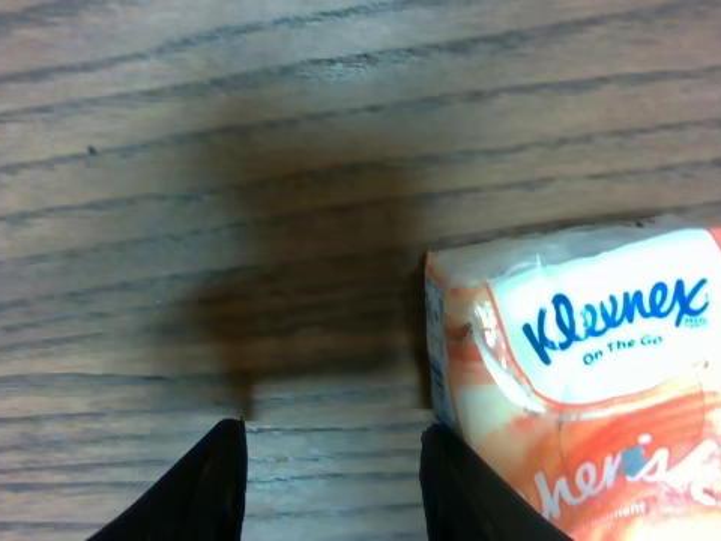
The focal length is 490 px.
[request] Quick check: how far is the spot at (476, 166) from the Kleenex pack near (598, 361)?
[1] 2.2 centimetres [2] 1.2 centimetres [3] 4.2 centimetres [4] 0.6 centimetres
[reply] [3]
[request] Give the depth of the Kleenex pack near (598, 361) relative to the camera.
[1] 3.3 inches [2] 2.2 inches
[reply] [1]
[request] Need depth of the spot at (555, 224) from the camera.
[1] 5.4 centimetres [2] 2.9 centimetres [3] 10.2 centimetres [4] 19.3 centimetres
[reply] [3]
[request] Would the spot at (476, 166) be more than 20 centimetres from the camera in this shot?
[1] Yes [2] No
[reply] [2]
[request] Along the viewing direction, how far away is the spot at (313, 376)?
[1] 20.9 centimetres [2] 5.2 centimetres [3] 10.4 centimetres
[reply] [3]
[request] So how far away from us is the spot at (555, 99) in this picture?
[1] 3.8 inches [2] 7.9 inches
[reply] [1]
